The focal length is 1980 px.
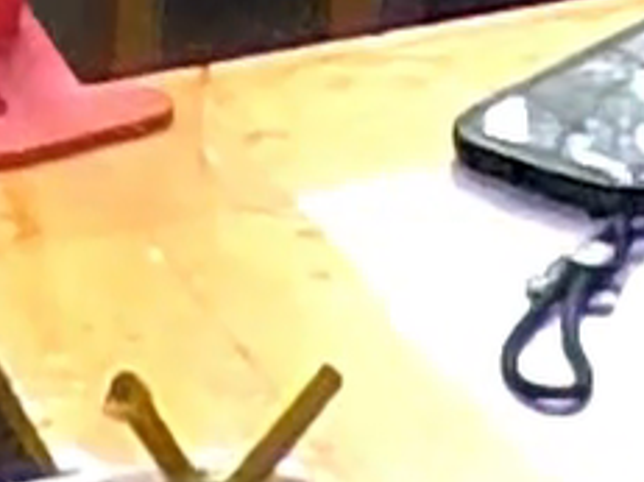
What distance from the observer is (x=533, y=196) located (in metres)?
0.629

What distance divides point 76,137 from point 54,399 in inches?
6.64

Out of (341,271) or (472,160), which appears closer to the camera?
(341,271)

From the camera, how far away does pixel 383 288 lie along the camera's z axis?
576 mm

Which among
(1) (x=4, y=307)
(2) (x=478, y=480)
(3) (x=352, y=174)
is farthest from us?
(3) (x=352, y=174)

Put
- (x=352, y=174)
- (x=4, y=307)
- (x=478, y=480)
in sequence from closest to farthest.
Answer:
(x=478, y=480)
(x=4, y=307)
(x=352, y=174)

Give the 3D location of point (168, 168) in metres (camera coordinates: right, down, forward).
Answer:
(-0.050, -0.024, 0.650)

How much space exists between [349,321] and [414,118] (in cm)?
11.0

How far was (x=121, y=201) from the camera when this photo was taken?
63.4 cm

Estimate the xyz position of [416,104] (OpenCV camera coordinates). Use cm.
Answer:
(3.1, -4.5, 66.2)

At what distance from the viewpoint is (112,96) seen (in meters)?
0.677

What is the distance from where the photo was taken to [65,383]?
1.723 feet

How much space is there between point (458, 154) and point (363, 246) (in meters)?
0.066

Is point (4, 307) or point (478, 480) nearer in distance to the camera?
point (478, 480)

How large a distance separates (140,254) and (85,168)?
0.071 m

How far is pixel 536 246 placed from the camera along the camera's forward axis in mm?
598

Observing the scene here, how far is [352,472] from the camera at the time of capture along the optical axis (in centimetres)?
50.4

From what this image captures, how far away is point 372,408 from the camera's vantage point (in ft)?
1.766

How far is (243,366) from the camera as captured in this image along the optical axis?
0.540 metres

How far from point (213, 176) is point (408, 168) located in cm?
6.3

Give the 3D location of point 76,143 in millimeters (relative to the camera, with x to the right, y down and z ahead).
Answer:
(-82, -33, 659)

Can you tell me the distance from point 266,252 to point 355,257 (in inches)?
1.16
